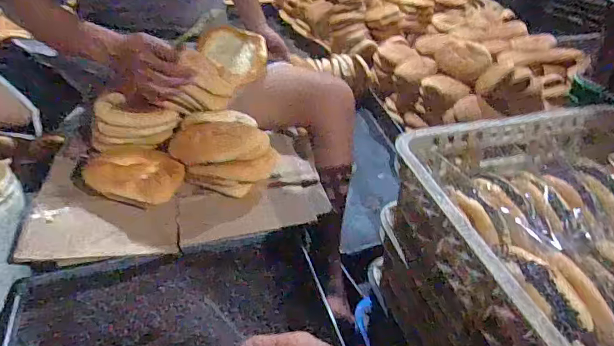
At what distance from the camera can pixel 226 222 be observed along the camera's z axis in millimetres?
776

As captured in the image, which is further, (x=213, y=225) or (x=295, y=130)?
(x=295, y=130)

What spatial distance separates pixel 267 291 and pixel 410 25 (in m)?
1.853

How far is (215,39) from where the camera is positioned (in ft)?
3.283

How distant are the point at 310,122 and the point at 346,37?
1.137m

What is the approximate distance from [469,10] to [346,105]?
73.80 inches

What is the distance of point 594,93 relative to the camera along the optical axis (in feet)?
2.678

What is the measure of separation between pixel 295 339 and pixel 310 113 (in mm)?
668

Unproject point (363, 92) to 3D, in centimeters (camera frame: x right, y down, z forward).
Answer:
(20.1, -28.6, 155.2)

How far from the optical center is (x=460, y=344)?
0.506 metres

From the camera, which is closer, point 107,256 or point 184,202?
point 107,256

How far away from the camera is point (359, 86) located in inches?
60.99

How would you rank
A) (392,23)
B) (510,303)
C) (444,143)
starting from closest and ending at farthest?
(510,303)
(444,143)
(392,23)

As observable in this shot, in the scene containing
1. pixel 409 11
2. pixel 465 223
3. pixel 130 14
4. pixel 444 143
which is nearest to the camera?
pixel 465 223

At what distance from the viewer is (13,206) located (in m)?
0.724

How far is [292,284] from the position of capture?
71.2cm

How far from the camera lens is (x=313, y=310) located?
0.678 m

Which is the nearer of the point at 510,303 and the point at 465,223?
the point at 510,303

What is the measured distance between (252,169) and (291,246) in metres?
0.157

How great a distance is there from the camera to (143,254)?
708mm

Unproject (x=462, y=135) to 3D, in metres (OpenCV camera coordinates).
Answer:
(0.227, -0.055, 0.639)

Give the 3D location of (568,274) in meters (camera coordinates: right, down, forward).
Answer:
(0.288, 0.112, 0.483)

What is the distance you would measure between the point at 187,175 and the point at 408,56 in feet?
3.616
